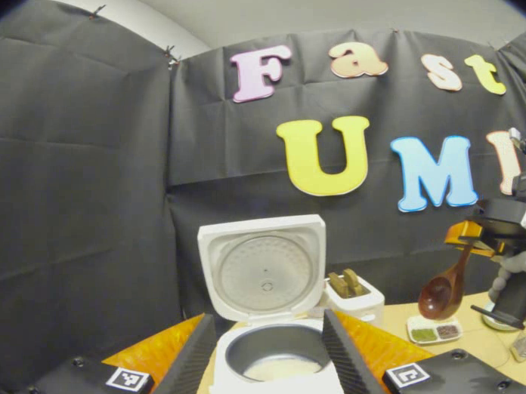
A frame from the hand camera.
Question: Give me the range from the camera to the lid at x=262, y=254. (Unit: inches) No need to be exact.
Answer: 19 inches

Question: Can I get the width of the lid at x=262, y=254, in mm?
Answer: 256 millimeters

